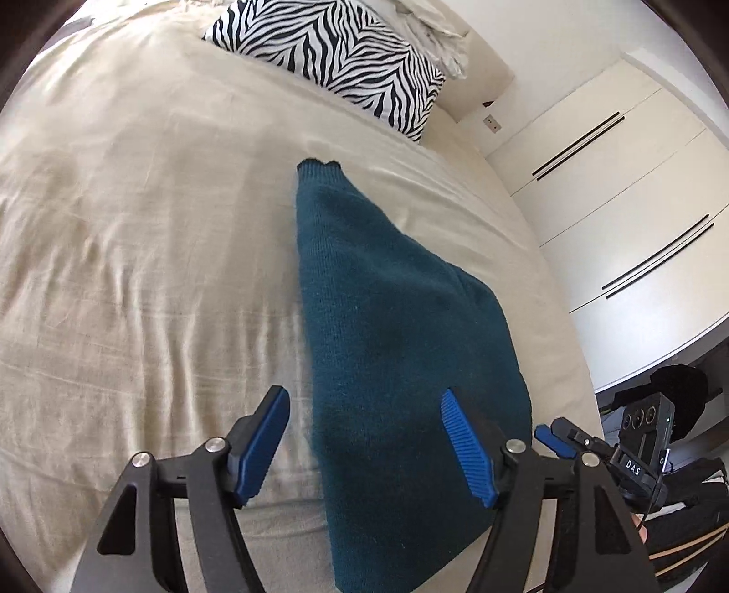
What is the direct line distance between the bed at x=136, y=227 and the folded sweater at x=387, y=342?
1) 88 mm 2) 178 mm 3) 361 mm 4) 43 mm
2) 178 mm
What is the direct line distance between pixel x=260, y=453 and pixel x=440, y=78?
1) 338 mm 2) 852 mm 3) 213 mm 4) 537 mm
2) 852 mm
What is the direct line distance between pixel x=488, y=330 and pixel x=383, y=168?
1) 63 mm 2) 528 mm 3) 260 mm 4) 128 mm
3) 260 mm
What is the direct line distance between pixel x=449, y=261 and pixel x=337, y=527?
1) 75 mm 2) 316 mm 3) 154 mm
2) 316 mm
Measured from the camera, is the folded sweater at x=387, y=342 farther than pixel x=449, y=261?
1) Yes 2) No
2) No
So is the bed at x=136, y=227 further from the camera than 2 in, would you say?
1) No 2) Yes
2) Yes
